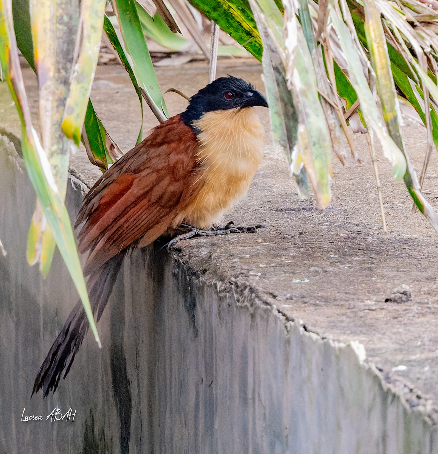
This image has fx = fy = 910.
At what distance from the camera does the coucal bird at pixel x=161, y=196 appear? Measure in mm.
about 883 millimetres

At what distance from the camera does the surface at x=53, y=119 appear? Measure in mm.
about 646 millimetres

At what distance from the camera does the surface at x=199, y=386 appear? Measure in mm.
about 809 millimetres

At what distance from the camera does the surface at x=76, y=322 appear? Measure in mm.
about 871 millimetres

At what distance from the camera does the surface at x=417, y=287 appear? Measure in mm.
about 745 millimetres

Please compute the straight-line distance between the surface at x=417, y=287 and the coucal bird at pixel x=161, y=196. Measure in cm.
about 26.9 centimetres

